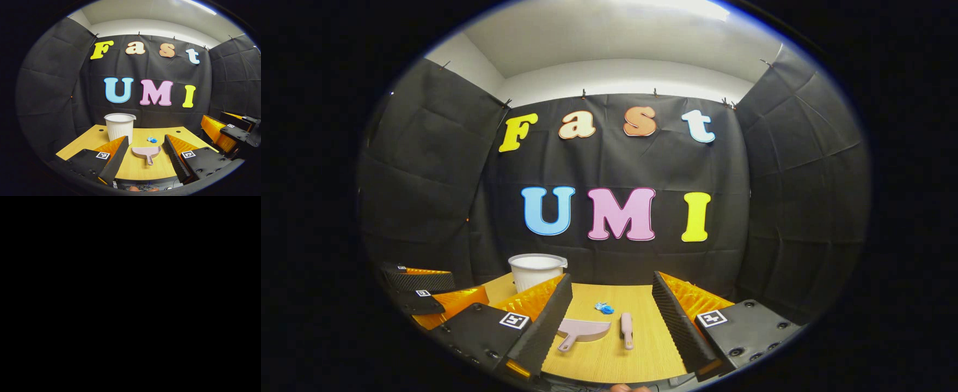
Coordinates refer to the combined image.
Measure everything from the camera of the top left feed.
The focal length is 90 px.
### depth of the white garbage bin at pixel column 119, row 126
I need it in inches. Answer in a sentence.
In camera coordinates, the white garbage bin at pixel column 119, row 126 has a depth of 20.7 inches.

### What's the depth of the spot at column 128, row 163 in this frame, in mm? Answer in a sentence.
The range from the camera to the spot at column 128, row 163 is 370 millimeters.

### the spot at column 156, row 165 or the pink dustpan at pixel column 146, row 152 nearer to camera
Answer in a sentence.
Of the spot at column 156, row 165 and the pink dustpan at pixel column 146, row 152, the camera is closer to the spot at column 156, row 165.

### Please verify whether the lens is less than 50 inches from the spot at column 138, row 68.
Yes

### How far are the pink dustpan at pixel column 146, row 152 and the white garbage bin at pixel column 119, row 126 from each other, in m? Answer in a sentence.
The distance of the pink dustpan at pixel column 146, row 152 from the white garbage bin at pixel column 119, row 126 is about 0.272 meters.

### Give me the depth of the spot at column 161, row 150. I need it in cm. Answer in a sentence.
The estimated depth of the spot at column 161, row 150 from the camera is 47.9 centimeters.

